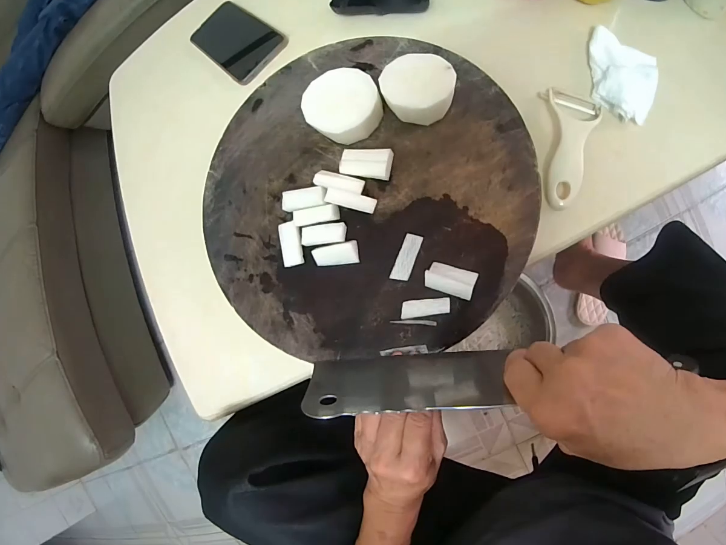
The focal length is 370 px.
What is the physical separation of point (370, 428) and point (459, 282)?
0.133 metres

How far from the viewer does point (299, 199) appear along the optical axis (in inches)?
12.22

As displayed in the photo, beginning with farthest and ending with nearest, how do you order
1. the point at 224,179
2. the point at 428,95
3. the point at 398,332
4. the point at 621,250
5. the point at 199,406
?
the point at 621,250
the point at 199,406
the point at 224,179
the point at 398,332
the point at 428,95

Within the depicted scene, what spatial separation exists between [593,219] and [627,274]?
169 millimetres

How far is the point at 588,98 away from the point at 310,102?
0.873ft

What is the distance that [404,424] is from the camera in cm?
25.7

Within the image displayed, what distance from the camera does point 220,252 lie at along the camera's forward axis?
1.123ft

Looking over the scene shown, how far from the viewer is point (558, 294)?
730 millimetres

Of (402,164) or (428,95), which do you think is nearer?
(428,95)

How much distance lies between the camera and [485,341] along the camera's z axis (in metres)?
0.743

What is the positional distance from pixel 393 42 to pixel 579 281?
0.456 metres

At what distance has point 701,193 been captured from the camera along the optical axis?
24.39 inches

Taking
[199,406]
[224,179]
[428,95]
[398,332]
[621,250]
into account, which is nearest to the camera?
[428,95]

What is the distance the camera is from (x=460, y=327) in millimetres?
284

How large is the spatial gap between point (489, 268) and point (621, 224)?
24.60 inches

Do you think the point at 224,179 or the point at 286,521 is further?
the point at 224,179

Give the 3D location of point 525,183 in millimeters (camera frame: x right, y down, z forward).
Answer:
(129, -74, 274)

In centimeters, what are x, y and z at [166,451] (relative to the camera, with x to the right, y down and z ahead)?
(-65.6, 55.4, 98.1)

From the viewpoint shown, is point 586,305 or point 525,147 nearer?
point 525,147

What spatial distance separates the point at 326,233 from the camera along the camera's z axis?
30.5 centimetres

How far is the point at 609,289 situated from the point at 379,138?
0.363 meters

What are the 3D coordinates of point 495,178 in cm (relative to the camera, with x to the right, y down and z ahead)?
(10.5, -7.7, 28.2)

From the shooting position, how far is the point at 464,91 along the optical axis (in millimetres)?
291
